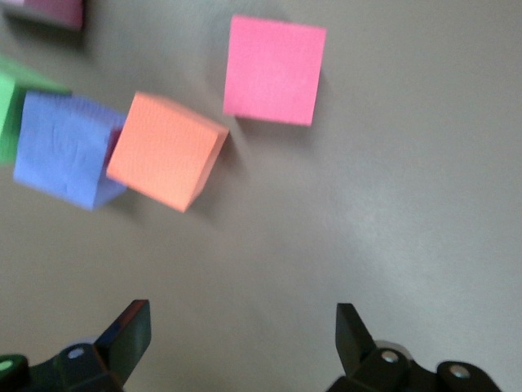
the green cube at (10, 114) horizontal offset from tool tip: 0.160 m left.
sensor-to-green cube at (10, 114) distance: 0.211 m.
the green cube at (10, 114) up/down from approach axis (gripper frame): 0.115 m up.
